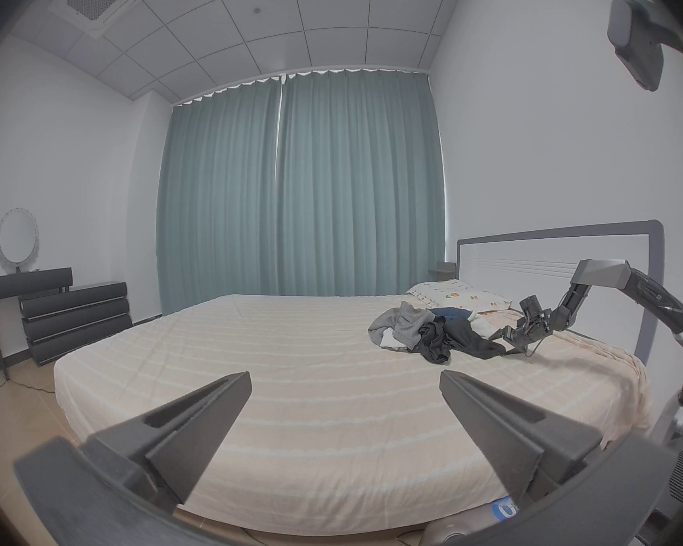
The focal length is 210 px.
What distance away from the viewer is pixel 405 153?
72.48 inches

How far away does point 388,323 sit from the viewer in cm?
77.3

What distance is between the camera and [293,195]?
192.0 cm

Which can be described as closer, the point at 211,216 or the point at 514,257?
the point at 514,257

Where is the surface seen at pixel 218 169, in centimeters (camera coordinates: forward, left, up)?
(192.3, 135.9, 113.9)

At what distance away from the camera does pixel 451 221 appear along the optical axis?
1.755m

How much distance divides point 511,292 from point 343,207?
5.016 ft

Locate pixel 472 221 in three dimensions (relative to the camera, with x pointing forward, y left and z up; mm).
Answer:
(1395, -1009, 399)

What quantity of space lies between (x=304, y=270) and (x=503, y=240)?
1644mm

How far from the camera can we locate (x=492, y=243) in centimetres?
113.8

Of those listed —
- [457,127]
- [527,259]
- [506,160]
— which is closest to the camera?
[527,259]

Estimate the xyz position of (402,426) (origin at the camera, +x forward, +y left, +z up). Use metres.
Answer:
(0.334, -0.119, -0.300)

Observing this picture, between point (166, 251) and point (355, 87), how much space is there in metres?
2.903

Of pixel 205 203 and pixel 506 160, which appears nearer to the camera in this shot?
pixel 506 160

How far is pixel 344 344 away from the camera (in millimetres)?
736

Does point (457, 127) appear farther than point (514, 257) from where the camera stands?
Yes

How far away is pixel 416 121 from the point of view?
5.902ft

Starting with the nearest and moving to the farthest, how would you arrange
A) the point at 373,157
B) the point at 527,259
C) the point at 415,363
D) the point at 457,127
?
the point at 415,363 → the point at 527,259 → the point at 457,127 → the point at 373,157

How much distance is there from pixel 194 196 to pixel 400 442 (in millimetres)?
2711

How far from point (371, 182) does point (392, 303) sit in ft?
3.897

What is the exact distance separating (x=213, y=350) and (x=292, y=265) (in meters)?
1.384

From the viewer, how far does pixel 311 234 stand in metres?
1.945

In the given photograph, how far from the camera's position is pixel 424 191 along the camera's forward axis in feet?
6.178
